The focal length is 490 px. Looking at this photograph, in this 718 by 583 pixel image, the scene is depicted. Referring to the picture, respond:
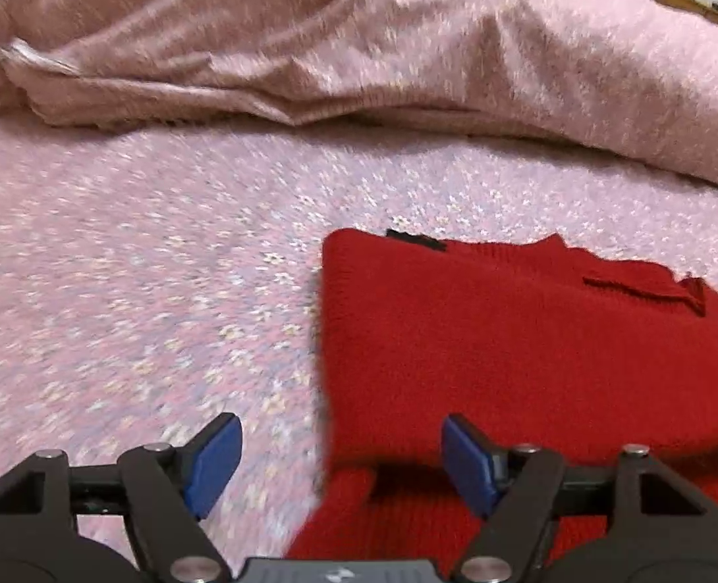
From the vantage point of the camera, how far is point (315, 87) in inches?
16.53

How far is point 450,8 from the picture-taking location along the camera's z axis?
0.406 meters

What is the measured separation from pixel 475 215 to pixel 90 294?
286mm

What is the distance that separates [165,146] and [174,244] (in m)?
0.149

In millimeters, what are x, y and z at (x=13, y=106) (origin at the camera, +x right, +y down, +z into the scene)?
(-411, -228, 463)

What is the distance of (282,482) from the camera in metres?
0.203

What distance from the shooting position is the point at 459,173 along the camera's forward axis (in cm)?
43.1

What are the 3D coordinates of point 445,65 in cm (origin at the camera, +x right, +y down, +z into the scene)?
(7.9, -20.5, 41.5)

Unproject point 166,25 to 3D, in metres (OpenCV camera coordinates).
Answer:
(-0.174, -0.248, 0.388)

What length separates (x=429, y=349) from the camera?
22.6 centimetres

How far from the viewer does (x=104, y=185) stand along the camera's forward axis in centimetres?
36.7

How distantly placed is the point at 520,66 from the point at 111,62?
384 millimetres

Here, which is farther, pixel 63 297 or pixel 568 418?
pixel 63 297

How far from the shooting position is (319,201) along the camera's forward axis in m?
0.375

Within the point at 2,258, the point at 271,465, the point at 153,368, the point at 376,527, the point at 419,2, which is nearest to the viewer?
the point at 376,527

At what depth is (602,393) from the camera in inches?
8.59

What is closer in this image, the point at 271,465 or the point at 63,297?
the point at 271,465

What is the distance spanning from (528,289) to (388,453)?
135mm

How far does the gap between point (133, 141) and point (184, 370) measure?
0.917ft

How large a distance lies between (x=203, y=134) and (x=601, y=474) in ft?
1.458

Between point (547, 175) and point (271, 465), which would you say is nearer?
point (271, 465)

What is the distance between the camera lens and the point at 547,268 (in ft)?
1.096

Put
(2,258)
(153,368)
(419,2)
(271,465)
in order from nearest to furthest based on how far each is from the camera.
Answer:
(271,465), (153,368), (2,258), (419,2)
